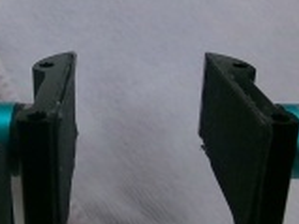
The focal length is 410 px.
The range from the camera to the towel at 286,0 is 22.5 cm.
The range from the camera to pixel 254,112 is 8.1 cm.
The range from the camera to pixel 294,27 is 21.9 cm.
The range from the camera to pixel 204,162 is 15.1 cm.
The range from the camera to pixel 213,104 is 10.0 cm.
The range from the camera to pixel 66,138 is 8.2 cm.
